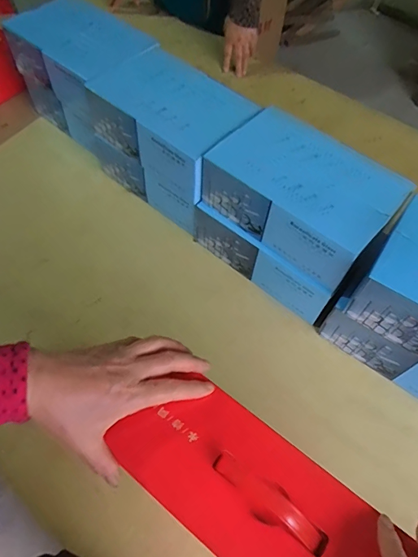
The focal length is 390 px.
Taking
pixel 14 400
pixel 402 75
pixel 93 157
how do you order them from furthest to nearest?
pixel 402 75
pixel 93 157
pixel 14 400

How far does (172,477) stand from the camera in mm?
346

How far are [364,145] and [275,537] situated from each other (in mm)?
997

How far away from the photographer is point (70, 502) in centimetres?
57.0

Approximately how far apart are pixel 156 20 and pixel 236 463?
1.33 metres

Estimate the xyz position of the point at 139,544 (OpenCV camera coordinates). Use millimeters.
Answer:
(-99, 379, 552)

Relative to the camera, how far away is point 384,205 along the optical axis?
606mm

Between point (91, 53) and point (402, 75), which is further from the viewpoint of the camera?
point (402, 75)

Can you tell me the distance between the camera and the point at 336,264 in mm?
591

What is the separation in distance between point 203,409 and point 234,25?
1.07 meters

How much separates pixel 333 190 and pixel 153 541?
1.932 ft

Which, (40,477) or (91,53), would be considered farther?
(91,53)

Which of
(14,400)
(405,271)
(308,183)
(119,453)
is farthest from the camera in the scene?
(308,183)

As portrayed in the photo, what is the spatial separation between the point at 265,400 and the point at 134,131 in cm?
54.0

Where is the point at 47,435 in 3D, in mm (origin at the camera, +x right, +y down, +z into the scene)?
(-245, 238, 586)

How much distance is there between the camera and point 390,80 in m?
2.17

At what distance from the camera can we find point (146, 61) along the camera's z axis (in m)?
0.79

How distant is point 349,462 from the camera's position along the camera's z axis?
619 mm

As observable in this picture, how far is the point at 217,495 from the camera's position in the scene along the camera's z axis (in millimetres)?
341

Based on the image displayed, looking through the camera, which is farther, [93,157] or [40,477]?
[93,157]

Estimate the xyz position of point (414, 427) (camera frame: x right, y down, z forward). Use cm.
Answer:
(33.7, 24.5, 63.6)

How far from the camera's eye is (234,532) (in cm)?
33.0

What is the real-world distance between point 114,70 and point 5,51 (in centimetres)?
38.2
